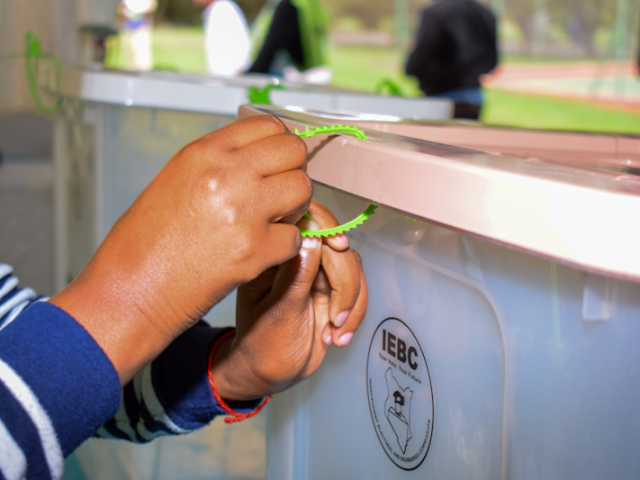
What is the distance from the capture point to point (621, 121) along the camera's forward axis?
429 cm

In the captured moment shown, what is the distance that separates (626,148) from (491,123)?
0.41ft

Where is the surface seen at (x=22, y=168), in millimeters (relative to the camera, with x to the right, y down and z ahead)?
(-777, -185, 1560)

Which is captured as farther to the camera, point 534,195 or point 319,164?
point 319,164

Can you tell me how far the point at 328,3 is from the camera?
683 cm

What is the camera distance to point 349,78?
6051mm

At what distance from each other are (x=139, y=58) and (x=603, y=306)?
3.07 m

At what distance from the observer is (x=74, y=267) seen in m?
0.96

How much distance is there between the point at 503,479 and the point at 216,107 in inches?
21.8

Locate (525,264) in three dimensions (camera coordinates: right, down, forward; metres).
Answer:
(0.09, 0.01, 0.27)

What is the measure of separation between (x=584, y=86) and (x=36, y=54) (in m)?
4.79

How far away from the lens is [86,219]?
86 centimetres

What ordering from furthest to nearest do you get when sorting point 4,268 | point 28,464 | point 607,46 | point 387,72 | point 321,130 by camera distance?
point 387,72, point 607,46, point 4,268, point 321,130, point 28,464

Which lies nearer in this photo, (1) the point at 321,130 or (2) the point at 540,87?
(1) the point at 321,130

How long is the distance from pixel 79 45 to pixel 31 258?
731 mm

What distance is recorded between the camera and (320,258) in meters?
0.35

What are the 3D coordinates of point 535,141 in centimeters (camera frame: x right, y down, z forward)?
(20, -9, 55)

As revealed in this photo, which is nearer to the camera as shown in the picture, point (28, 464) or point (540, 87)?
point (28, 464)

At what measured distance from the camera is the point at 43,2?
175cm

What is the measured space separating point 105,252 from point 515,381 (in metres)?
0.20

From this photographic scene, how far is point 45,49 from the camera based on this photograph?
1768mm

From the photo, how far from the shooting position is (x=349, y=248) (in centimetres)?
37

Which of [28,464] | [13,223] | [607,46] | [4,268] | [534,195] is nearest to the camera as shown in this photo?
[534,195]
